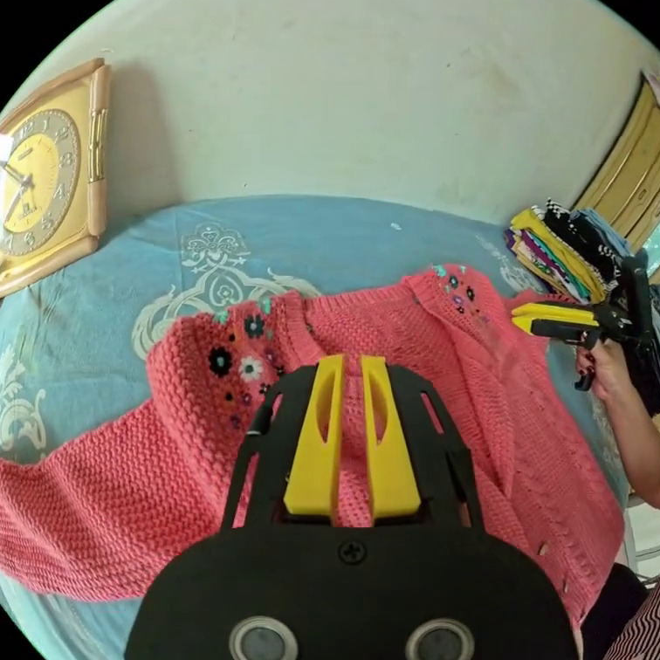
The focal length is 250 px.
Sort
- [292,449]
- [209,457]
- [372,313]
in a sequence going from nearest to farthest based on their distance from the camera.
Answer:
[292,449], [209,457], [372,313]

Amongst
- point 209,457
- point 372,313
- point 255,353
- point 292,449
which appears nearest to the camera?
point 292,449

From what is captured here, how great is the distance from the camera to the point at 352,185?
50.0 centimetres

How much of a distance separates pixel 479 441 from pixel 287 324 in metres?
0.24

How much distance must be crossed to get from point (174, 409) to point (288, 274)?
0.700ft

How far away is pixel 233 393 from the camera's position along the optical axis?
0.18 metres

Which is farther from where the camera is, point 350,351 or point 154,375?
point 350,351

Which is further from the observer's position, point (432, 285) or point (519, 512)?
point (432, 285)

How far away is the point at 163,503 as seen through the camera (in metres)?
0.12

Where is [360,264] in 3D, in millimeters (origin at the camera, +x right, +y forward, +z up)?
(43, 353, 97)

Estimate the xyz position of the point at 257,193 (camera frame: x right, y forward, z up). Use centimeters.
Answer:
(-14.4, 43.7, 26.8)

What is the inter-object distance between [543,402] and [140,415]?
48.5 cm

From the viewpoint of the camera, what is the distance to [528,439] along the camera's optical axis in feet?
0.74

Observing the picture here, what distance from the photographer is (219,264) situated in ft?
0.96

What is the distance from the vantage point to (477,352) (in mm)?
274

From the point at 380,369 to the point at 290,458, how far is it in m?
0.06

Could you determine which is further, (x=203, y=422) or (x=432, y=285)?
(x=432, y=285)

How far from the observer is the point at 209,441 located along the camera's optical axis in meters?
0.13

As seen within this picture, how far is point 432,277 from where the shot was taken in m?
0.31

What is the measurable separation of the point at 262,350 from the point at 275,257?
159 mm

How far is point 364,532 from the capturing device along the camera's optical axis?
0.143 ft

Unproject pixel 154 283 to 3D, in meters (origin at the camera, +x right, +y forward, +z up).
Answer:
(-0.211, 0.257, 0.063)

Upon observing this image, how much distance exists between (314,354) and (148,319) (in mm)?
185
